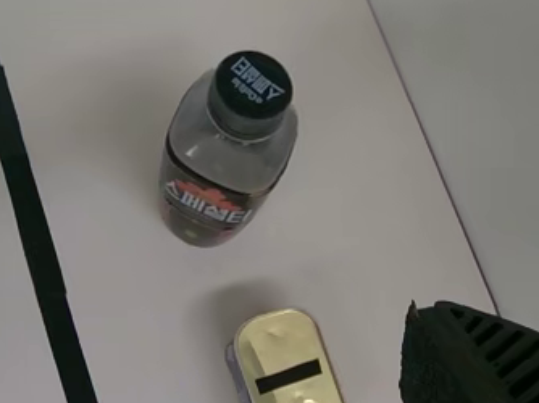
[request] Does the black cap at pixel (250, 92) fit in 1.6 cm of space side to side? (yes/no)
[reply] no
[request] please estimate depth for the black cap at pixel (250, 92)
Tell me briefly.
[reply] The camera is separated from the black cap at pixel (250, 92) by 30.0 cm.
